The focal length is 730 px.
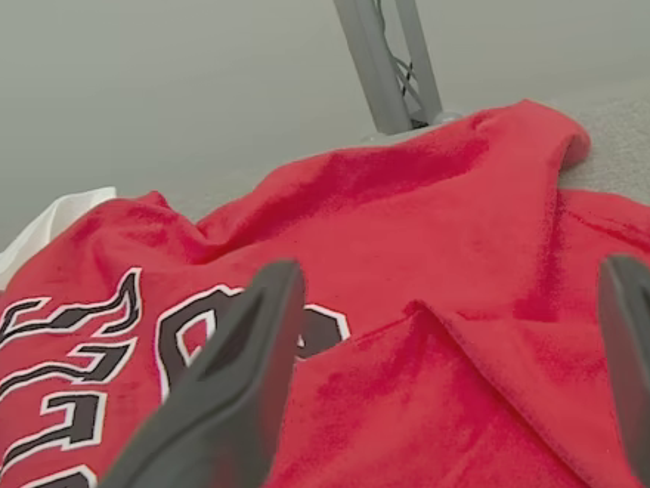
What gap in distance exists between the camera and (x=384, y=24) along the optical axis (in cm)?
66.3

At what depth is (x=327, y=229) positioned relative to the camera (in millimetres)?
312

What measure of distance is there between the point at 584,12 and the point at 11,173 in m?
0.57

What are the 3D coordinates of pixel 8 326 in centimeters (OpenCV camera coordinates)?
(-11.5, 3.0, 28.9)

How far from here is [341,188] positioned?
330 millimetres

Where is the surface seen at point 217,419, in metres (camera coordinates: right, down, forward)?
(-0.011, 0.018, 0.079)

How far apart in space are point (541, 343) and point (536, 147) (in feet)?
0.42

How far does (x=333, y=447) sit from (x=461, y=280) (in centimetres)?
8.3

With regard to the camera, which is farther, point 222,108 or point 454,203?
point 222,108

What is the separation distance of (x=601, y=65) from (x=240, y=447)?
2.152 ft

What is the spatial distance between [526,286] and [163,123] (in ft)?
1.85

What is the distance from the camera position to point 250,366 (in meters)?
0.09

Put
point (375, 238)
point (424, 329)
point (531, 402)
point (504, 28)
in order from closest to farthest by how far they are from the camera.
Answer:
1. point (531, 402)
2. point (424, 329)
3. point (375, 238)
4. point (504, 28)

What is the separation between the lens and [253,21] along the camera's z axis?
667 millimetres

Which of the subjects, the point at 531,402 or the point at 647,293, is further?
the point at 531,402

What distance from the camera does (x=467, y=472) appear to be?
17.9 cm

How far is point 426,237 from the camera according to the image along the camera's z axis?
0.925 ft

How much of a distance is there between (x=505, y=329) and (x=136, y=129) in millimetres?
597

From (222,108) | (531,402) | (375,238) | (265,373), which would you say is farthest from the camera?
(222,108)

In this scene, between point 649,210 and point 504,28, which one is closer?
point 649,210

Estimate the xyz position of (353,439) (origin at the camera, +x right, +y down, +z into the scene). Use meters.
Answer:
(0.008, 0.051, 0.194)

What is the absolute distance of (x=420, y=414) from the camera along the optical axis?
19.2cm

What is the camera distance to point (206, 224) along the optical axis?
348mm
